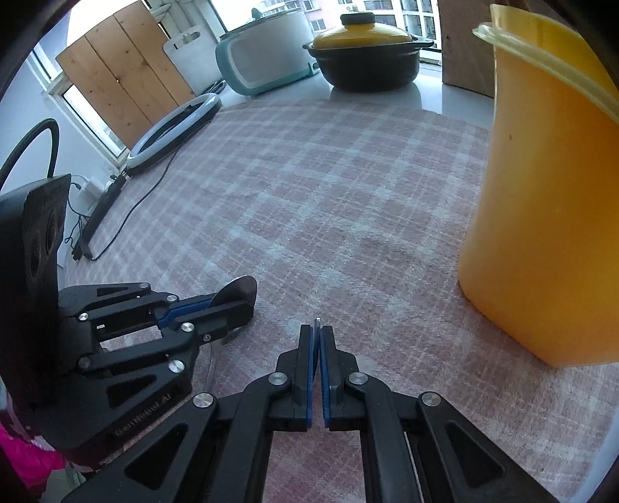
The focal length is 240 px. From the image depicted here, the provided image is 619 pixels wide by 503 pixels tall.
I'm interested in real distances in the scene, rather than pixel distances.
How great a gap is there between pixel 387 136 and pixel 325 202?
98 mm

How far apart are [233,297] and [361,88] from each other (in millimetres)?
305

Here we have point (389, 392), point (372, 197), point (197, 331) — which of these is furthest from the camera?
point (372, 197)

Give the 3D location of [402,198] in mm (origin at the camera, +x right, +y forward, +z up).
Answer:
(68, 163, 53)

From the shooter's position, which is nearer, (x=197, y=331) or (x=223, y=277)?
(x=197, y=331)

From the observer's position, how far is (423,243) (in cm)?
14.4

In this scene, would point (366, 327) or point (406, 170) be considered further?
point (406, 170)

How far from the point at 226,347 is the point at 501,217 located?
173 mm

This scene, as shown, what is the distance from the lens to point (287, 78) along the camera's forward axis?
1.053 feet

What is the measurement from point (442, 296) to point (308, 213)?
11.5 cm

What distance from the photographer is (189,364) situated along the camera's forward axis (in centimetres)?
8.5

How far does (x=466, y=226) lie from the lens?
13.8 cm

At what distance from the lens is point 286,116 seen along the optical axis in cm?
26.4

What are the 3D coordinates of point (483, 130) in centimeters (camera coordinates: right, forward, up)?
(18.0, 16.7, 14.5)

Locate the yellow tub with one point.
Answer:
(542, 232)

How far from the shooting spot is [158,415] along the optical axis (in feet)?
0.22

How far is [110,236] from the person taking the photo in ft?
0.96

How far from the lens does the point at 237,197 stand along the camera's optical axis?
21.8 centimetres
